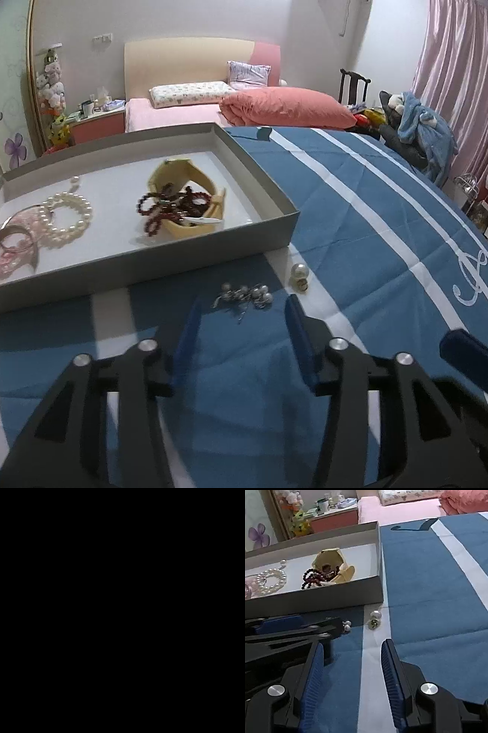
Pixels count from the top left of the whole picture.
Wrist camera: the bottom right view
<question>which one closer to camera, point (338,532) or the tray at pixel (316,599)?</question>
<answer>the tray at pixel (316,599)</answer>
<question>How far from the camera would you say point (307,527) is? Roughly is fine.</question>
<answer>209 cm</answer>
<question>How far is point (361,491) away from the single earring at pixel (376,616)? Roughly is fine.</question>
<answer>210 cm</answer>
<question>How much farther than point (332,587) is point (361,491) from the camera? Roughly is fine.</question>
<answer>173 cm</answer>
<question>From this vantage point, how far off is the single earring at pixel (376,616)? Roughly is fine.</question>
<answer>23 cm</answer>
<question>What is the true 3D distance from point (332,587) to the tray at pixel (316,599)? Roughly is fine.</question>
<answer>3 cm</answer>
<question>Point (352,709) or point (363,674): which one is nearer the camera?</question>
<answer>point (352,709)</answer>
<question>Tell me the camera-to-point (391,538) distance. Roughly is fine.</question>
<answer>40 cm</answer>
